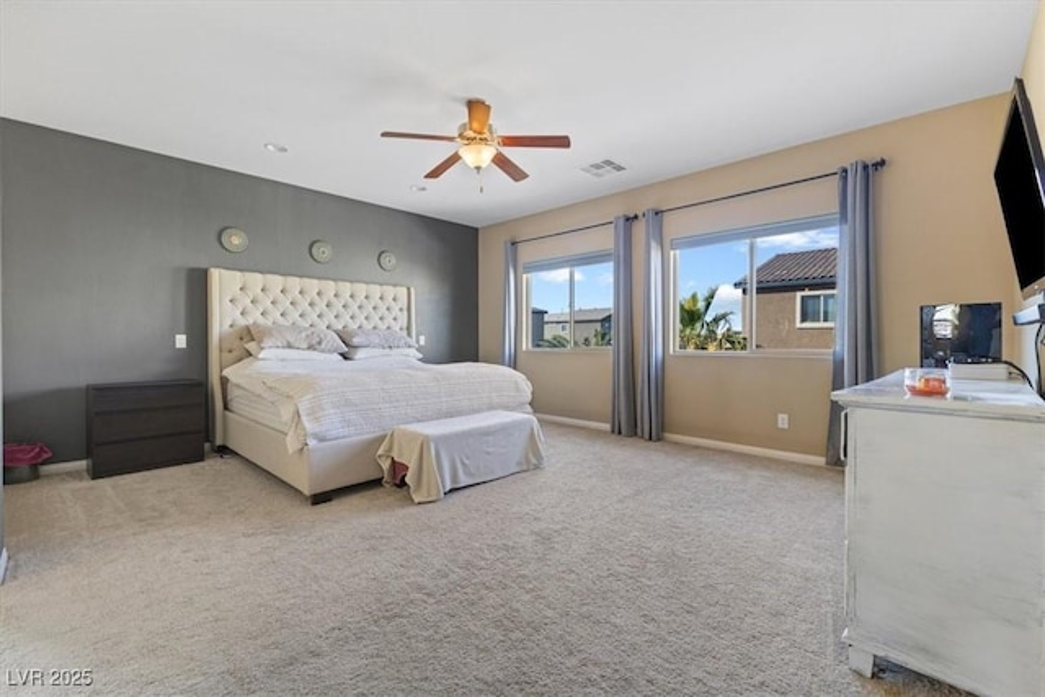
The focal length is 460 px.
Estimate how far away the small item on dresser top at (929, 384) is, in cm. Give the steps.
Endpoints: (903, 381), (948, 381)
True span ≈ 14.0 cm
Span in pixels = 948 - 903 = 45 px
Distance from the camera = focal length * true span / span in pixels = 460 * 14.0 / 45 = 143.1 cm
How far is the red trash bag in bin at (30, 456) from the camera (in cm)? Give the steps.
Endpoints: (3, 455), (52, 453)
True span ≈ 34.6 cm
Span in pixels = sqrt((52 - 3)^2 + (455 - 453)^2) = 49 px
Distance from the camera = focal length * true span / span in pixels = 460 * 34.6 / 49 = 324.8 cm
